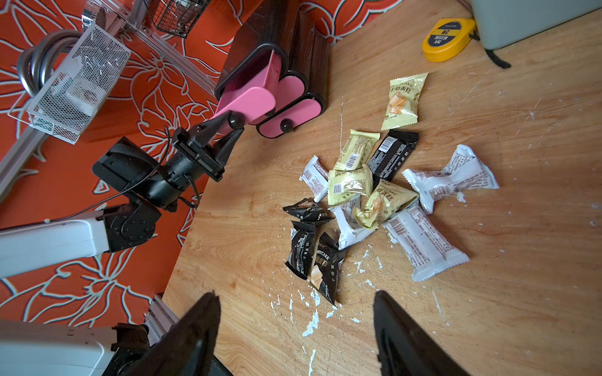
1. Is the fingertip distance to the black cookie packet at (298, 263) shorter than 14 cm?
No
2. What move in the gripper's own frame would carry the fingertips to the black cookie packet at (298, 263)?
0.3 cm right / 16.0 cm down / 17.8 cm forward
